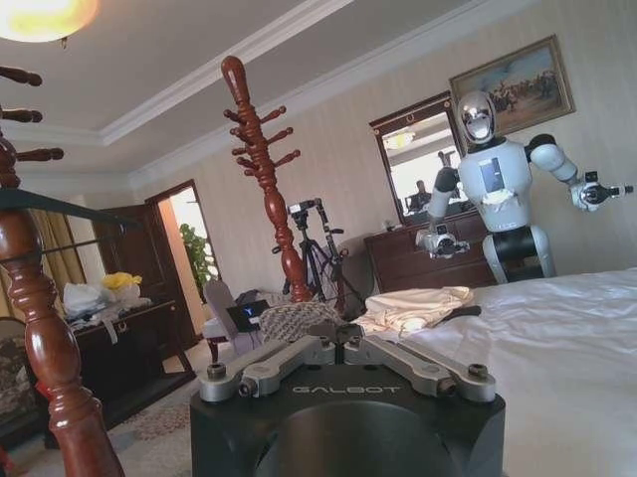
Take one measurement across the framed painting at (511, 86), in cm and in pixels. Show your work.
True size ≈ 59.3 cm
Edges: (501, 57), (525, 127)
Size in pixels = √((525 − 501)² + (127 − 57)²) = 74 px
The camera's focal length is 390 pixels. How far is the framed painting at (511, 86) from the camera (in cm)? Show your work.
Depth = focal length × true size ÷ size in pixels = 390 × 59.3 ÷ 74 = 312.5 cm
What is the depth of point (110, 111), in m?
3.507
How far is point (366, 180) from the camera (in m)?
3.790
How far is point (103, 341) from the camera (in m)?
3.166
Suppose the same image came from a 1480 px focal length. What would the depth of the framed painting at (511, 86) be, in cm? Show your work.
Depth = focal length × true size ÷ size in pixels = 1480 × 59.3 ÷ 74 = 1186.0 cm
